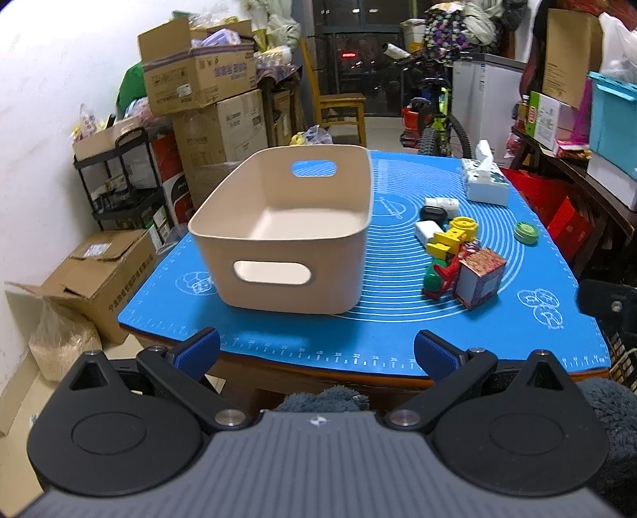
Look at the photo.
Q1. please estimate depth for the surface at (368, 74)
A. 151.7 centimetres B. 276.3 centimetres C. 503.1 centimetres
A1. B

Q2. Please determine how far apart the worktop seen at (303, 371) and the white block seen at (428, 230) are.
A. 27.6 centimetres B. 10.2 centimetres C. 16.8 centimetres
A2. A

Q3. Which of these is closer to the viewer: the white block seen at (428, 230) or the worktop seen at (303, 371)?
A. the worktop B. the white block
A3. A

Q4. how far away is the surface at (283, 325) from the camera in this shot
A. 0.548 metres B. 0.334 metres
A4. B

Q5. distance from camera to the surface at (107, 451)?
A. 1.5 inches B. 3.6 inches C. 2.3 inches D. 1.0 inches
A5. A

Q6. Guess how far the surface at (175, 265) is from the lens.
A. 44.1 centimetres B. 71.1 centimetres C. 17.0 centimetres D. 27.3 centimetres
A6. A

